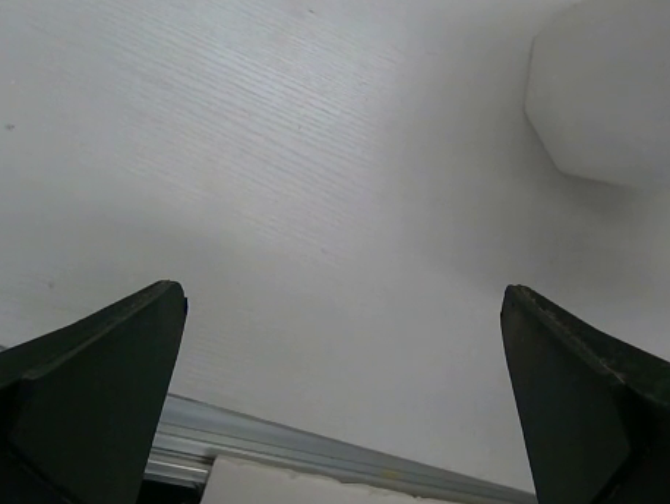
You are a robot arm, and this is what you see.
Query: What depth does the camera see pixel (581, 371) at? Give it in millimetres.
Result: 94
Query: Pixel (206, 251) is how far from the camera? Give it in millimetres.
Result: 413
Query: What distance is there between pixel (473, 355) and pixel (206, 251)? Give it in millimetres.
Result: 235
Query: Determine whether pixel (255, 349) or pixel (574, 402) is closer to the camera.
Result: pixel (574, 402)
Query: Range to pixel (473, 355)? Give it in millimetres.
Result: 481
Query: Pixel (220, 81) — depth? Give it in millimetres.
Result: 405
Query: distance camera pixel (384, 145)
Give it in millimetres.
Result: 443
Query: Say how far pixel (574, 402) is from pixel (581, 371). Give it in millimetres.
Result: 9
